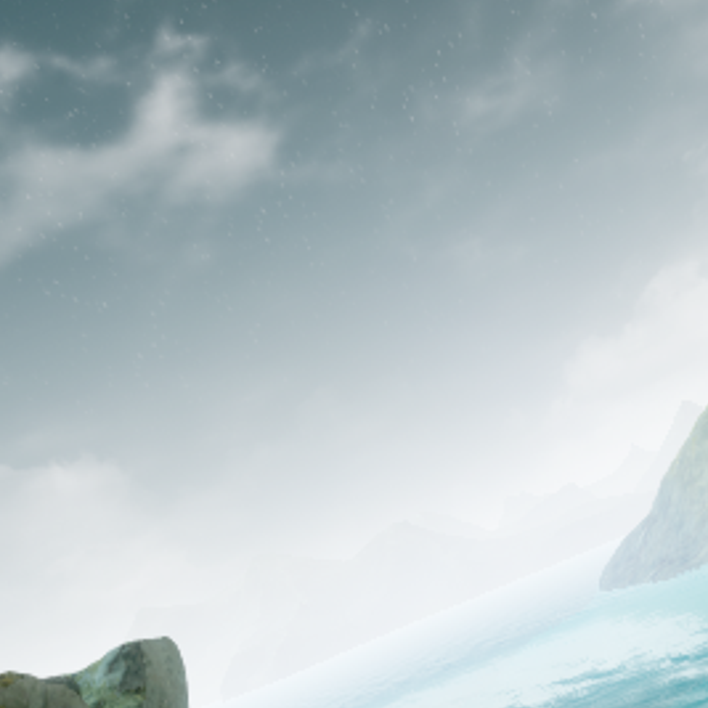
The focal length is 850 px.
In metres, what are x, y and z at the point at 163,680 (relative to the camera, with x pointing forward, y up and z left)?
(18.59, -6.88, 4.20)

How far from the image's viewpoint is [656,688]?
45.6 m

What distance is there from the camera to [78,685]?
1909 centimetres

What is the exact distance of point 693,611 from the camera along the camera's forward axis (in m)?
48.1

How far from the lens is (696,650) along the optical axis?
45.8m

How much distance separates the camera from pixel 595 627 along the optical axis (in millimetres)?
57639

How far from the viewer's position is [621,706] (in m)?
46.3

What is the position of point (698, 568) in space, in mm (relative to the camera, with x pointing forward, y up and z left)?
(51019, -11720, -19064)

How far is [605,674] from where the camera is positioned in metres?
49.7

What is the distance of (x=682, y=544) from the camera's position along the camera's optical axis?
56.3 meters

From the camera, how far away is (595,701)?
48715mm
